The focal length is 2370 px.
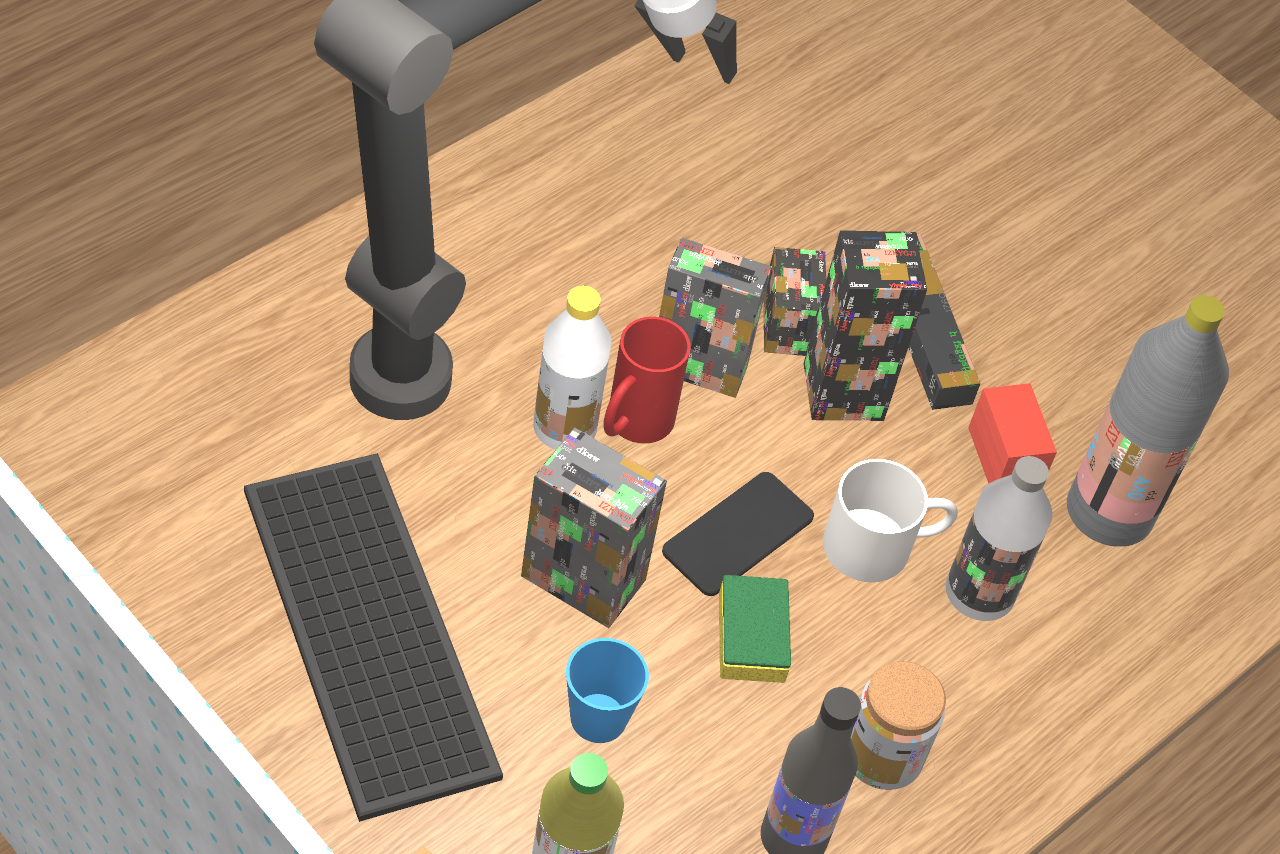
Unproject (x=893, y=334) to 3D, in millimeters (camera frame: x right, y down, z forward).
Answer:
(239, -87, 2233)

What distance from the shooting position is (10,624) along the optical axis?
6.884 feet

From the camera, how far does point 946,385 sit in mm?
2334

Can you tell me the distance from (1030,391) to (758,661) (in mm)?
409

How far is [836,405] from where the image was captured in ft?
7.606

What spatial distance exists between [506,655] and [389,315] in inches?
12.91

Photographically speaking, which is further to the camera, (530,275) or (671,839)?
(530,275)

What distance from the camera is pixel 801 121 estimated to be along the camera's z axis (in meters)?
2.578

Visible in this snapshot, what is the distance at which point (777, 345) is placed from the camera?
2.370 metres

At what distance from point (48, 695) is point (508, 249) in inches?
25.69

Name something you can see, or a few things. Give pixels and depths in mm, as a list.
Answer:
- bottle (1150,427): 2139 mm
- box (792,299): 2329 mm

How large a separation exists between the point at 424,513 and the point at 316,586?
0.136 meters

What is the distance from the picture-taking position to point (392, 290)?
7.049 ft

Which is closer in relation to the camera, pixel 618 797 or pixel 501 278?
pixel 618 797

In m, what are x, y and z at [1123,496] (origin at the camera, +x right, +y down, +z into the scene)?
(0.454, 0.065, 2.223)

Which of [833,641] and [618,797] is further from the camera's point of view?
[833,641]

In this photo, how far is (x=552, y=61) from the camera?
344.8cm

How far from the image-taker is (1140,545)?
2.291 m
